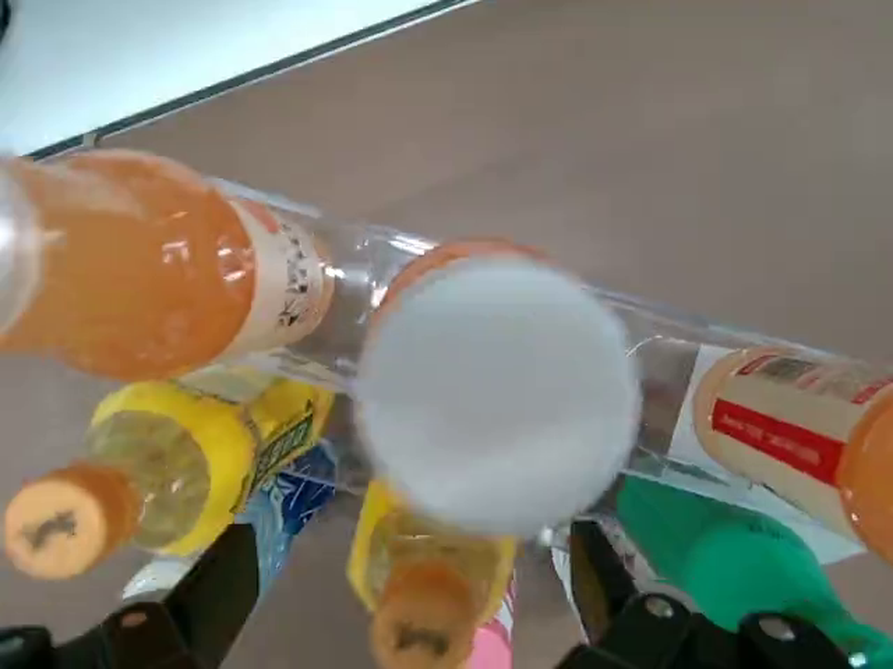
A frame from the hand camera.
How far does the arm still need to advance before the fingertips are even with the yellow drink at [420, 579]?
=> 10 millimetres
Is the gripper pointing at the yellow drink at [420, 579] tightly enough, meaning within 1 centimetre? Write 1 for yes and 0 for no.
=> 0
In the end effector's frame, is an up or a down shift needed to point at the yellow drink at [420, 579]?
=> down
